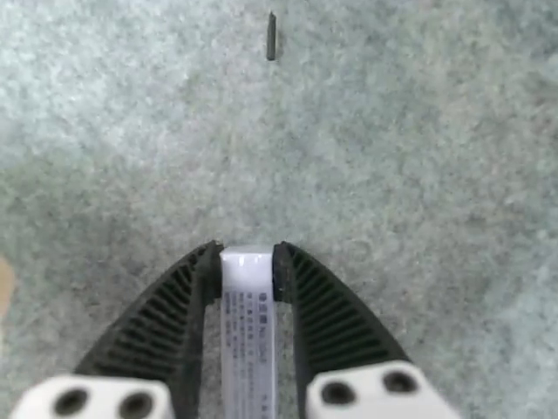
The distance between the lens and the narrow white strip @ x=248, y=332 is 0.117 m.
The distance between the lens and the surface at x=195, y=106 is 0.117 m.
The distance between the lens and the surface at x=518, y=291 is 0.121 m.
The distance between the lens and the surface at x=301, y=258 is 0.115 m.
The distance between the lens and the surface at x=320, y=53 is 0.115 m.
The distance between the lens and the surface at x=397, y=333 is 0.123 m.
